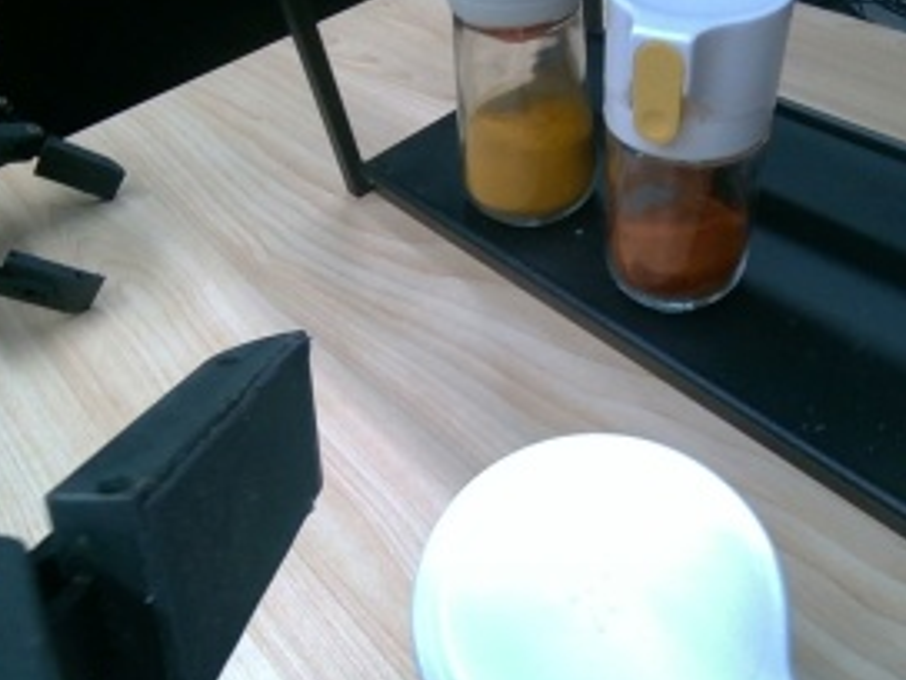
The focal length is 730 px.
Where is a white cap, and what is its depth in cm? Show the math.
Location: (601, 578)
Edge pixels: (418, 573), (781, 573)
Size in the image = 781 - 418 = 363 px
Real size ≈ 5.8 cm
Distance = focal length * real size / size in the image = 730 * 5.8 / 363 = 11.7 cm
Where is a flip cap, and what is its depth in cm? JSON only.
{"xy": [694, 128], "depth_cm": 23.4}
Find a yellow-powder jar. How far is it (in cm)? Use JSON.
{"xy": [517, 65], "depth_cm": 29.1}
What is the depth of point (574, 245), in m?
0.34
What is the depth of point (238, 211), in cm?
40.1
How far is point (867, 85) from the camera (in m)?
0.45
